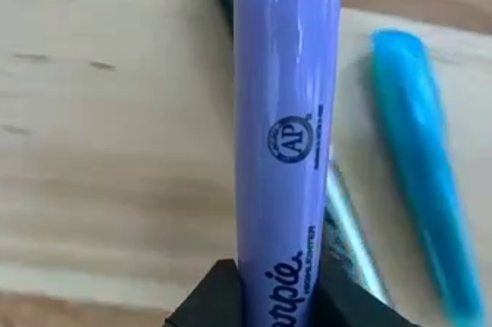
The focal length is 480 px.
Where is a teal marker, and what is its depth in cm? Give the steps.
Location: (404, 82)
Endpoints: (403, 189), (453, 178)
Size in the image = sqrt((453 - 403)^2 + (189 - 178)^2) = 51 px
Actual size: about 1.3 cm
Distance from the camera = focal length * actual size / size in the image = 480 * 1.3 / 51 = 12.2 cm
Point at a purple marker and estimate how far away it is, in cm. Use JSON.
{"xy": [287, 15], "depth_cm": 7.1}
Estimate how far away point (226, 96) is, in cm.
12.6
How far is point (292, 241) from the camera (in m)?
0.08
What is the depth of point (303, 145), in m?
0.08
